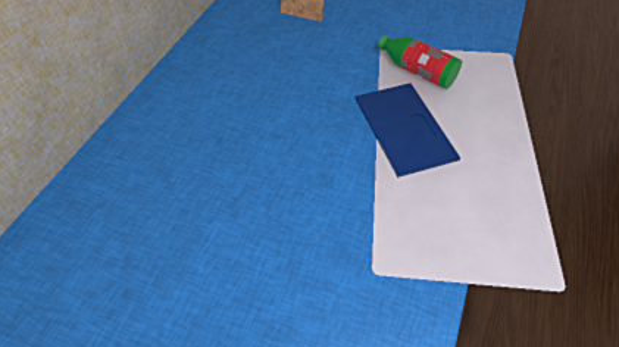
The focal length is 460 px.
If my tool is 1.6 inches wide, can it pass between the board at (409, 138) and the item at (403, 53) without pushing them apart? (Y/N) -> N
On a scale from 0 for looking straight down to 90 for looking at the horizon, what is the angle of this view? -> 38°
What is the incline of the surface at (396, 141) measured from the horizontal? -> 0°
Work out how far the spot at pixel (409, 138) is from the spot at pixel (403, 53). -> 8.0 inches
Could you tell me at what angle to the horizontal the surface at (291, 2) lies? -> 70°
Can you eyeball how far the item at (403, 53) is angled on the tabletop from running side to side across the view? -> 40°
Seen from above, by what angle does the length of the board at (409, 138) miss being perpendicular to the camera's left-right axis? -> 15°
